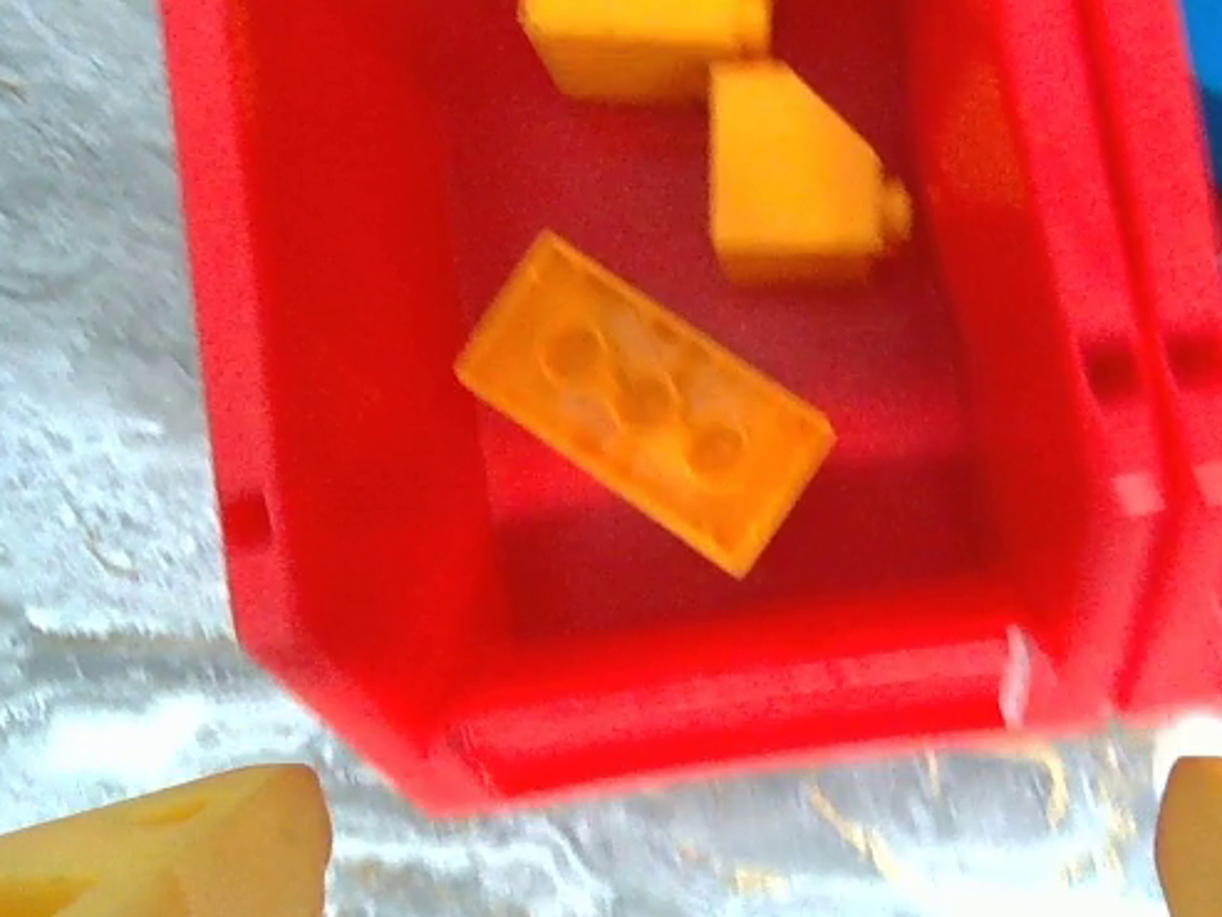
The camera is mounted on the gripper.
<question>If fog creeps into the image from the top edge, which of the yellow lego located at (603, 375) or the orange-yellow lego located at (806, 209) is swallowed first?</question>
<answer>The orange-yellow lego</answer>
<question>In the camera's image, would moving the yellow lego located at (603, 375) straight to the right head it toward the orange-yellow lego located at (806, 209)?</question>
<answer>Yes</answer>
<question>Someone behind the camera has a finger on the orange-yellow lego located at (806, 209). Should I tell them to slide it left or right to reach the yellow lego located at (603, 375)?</question>
<answer>Left</answer>
<question>Rotate this image 180 degrees: would the orange-yellow lego located at (806, 209) then appear higher than the yellow lego located at (603, 375)?</question>
<answer>No</answer>
